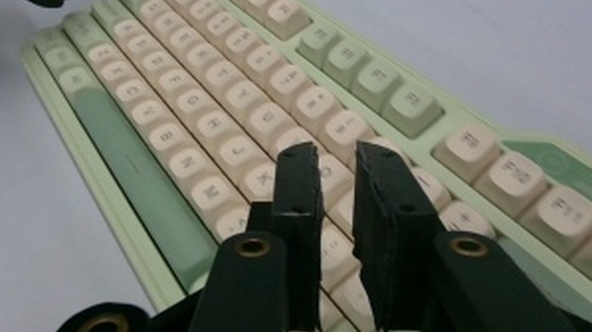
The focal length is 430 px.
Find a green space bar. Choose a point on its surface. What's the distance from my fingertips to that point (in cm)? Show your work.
Where the fingertips would meet: pixel (331, 182), depth ≈ 11.2 cm
Green space bar: pixel (187, 244), depth ≈ 15.5 cm
Ahead = object depth - fingertip depth = 15.5 - 11.2 = 4.3 cm
Right of the fingertips ≈ -4.9 cm
Down from the fingertips ≈ 2.5 cm
Straight-line distance = sqrt(ahead^2 + right^2 + down^2) = sqrt(4.3^2 + (-4.9)^2 + 2.5^2) = 7.0 cm
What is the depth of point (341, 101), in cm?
18.4
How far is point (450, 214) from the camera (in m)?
0.142
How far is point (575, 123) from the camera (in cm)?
19.9
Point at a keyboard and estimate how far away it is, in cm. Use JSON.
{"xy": [204, 72], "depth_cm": 20.6}
